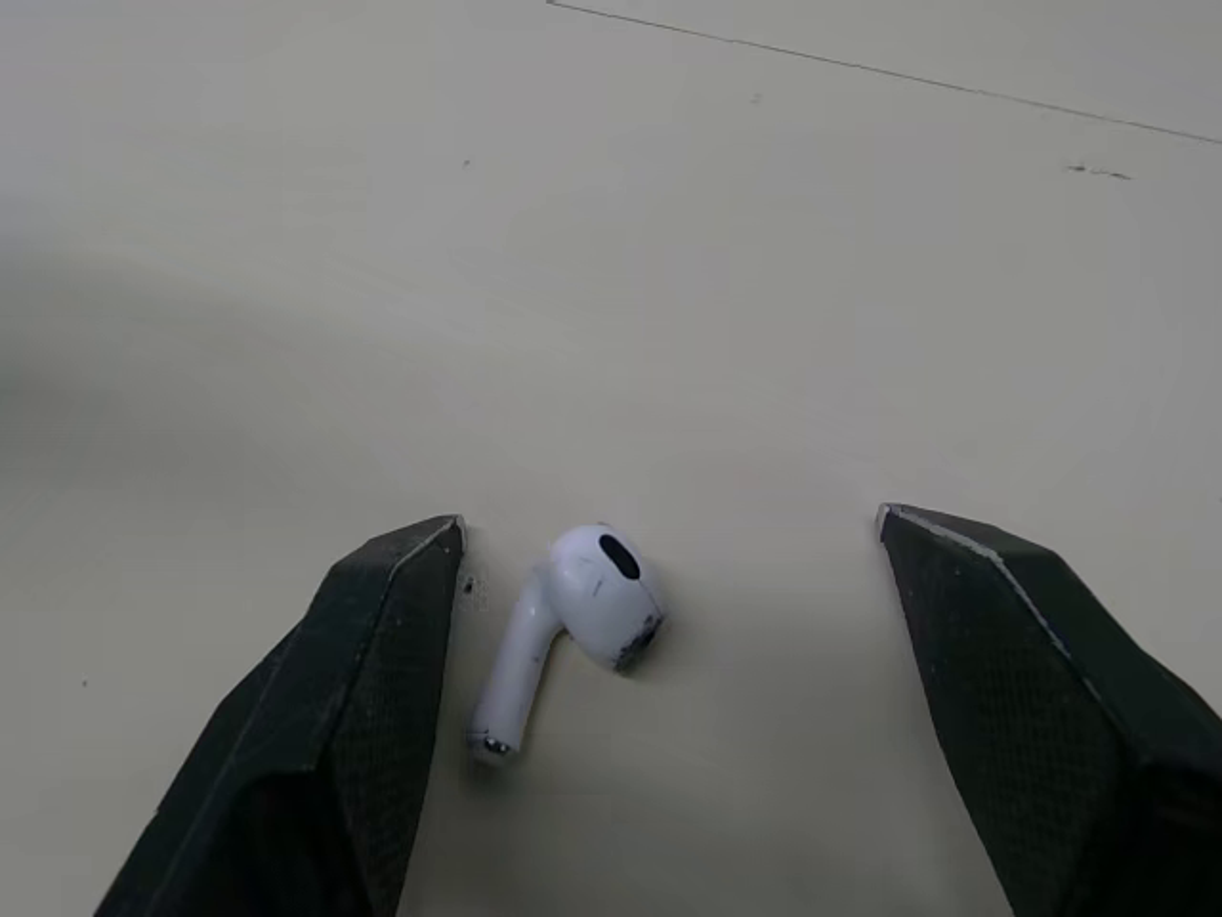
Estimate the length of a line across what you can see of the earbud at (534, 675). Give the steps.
Physical size ~ 3.1 cm
Edges: (472, 752), (637, 551)
Size in the image = sqrt((637 - 472)**2 + (752 - 551)**2) = 260 px
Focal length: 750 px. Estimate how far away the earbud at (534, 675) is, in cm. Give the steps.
Distance from the camera = focal length * physical size / size in the image = 750 * 3.1 / 260 = 8.9 cm
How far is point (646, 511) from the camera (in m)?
0.10
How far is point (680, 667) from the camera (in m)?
0.09
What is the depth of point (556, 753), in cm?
8.9
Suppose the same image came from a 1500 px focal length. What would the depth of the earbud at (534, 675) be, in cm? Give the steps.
Distance from the camera = focal length * physical size / size in the image = 1500 * 3.1 / 260 = 17.9 cm
